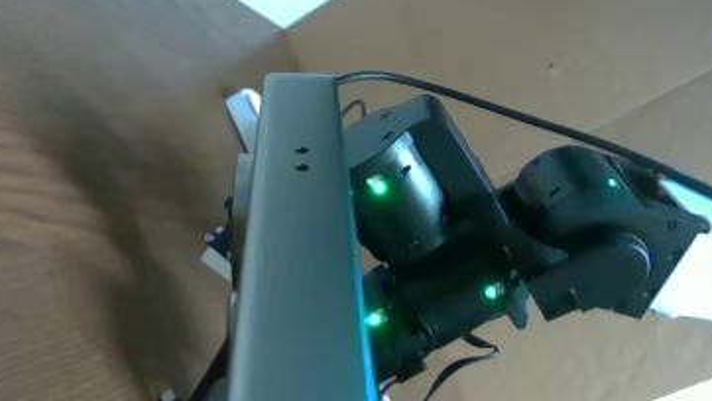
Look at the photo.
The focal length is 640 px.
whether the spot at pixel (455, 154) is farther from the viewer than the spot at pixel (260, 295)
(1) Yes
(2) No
(1)

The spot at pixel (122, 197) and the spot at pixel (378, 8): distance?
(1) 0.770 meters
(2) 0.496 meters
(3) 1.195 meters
(1)

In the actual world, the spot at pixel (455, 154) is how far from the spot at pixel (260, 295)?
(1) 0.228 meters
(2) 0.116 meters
(1)

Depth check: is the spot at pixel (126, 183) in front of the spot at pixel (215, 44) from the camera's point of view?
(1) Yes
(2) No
(1)

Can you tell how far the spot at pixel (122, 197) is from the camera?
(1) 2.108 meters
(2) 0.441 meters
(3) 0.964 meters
(2)

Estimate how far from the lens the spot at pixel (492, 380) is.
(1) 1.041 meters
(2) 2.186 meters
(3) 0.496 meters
(1)

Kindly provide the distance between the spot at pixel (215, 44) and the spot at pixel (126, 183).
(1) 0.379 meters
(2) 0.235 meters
(1)

